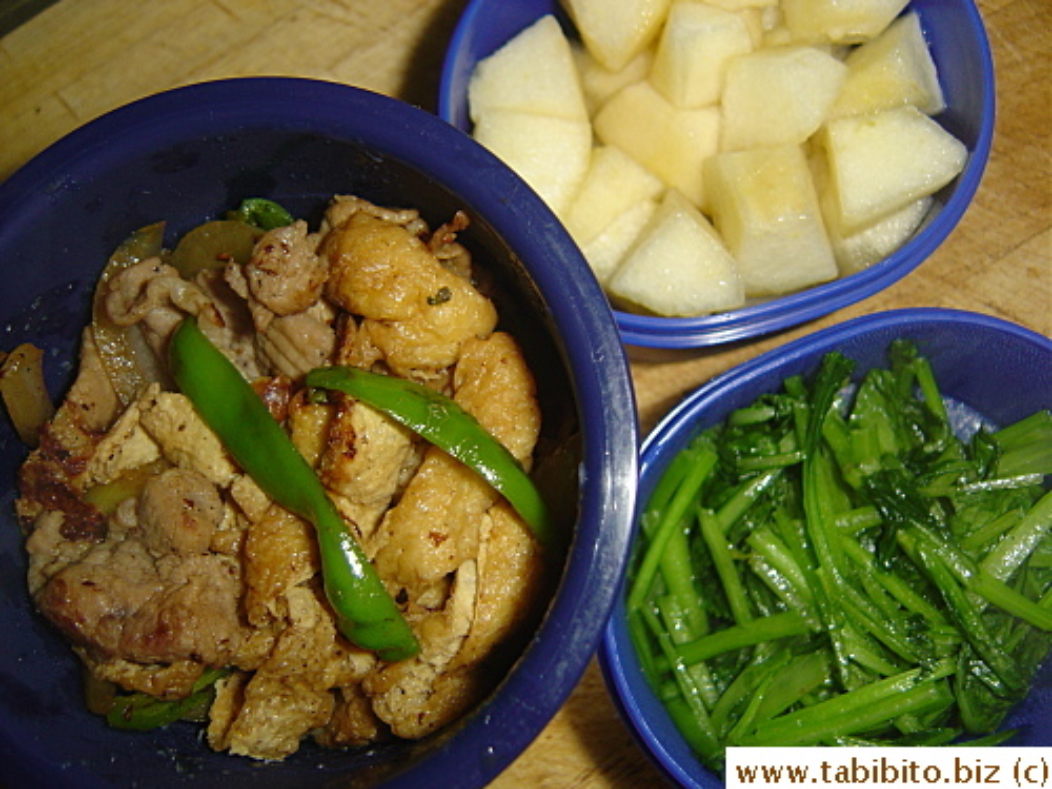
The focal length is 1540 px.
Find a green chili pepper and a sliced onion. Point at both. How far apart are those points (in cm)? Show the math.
Green chili pepper: pixel (291, 491), depth ≈ 25.5 cm
Sliced onion: pixel (125, 339), depth ≈ 27.8 cm
Difference in the image plane ≈ 4.2 cm
Depth difference = 27.8 - 25.5 = 2.3 cm
Straight-line distance = √(difference in the image plane² + depth difference²) = √(4.2² + 2.3²) = 4.8 cm
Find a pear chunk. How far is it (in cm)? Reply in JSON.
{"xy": [771, 219], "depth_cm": 33.5}
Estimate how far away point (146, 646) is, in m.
0.261
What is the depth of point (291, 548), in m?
0.260
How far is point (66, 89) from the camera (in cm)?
35.9
